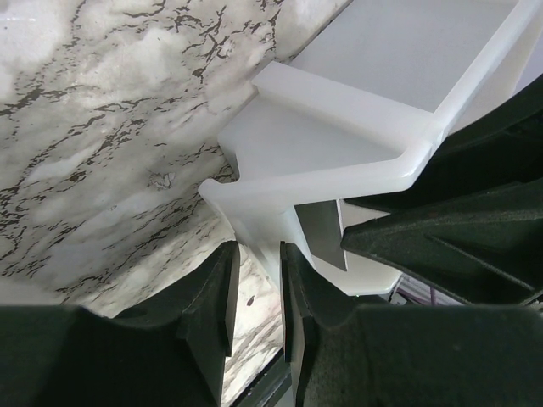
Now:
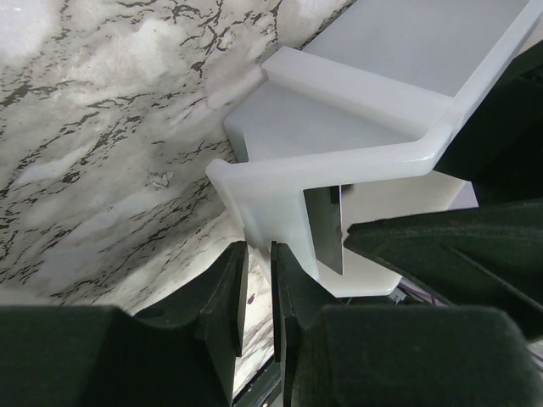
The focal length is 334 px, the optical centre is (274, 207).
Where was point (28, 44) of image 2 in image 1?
[41, 51]
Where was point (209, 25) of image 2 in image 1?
[210, 33]
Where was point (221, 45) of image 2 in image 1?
[221, 53]
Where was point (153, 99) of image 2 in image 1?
[156, 103]
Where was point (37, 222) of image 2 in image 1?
[45, 219]
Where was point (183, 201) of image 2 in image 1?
[184, 201]
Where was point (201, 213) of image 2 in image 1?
[201, 213]
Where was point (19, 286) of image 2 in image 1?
[27, 279]
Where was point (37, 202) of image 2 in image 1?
[45, 199]
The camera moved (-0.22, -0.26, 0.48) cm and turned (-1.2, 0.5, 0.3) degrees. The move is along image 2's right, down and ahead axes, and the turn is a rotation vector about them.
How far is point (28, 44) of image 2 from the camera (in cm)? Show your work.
Same point in image 1: (41, 51)
Lens distortion: small
With the camera's turn undone = (41, 51) rotated by (1.2, -0.5, -0.3) degrees = (33, 43)
Shift in x = 33 − 28 = 5 px, too small to triangulate
Estimated depth ≈ 7.6 cm
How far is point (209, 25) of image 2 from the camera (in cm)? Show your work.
Same point in image 1: (210, 33)
Lens distortion: small
With the camera's turn undone = (210, 33) rotated by (1.2, -0.5, -0.3) degrees = (205, 24)
Shift in x = 205 − 209 = -4 px, too small to triangulate
Estimated depth ≈ 11.0 cm
